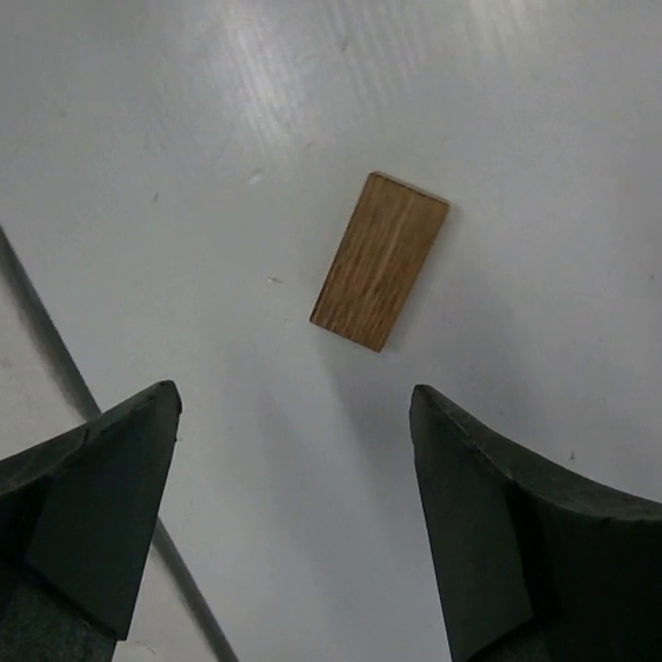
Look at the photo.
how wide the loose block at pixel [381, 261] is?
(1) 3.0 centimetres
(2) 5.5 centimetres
1
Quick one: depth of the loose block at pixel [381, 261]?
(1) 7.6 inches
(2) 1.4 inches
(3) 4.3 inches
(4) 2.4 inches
1
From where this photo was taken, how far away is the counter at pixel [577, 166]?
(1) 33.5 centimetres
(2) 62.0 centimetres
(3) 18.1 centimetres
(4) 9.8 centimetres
3
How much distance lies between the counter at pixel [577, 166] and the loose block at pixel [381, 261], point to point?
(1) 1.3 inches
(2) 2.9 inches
2
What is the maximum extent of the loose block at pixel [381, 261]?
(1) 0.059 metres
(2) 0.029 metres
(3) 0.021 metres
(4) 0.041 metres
1
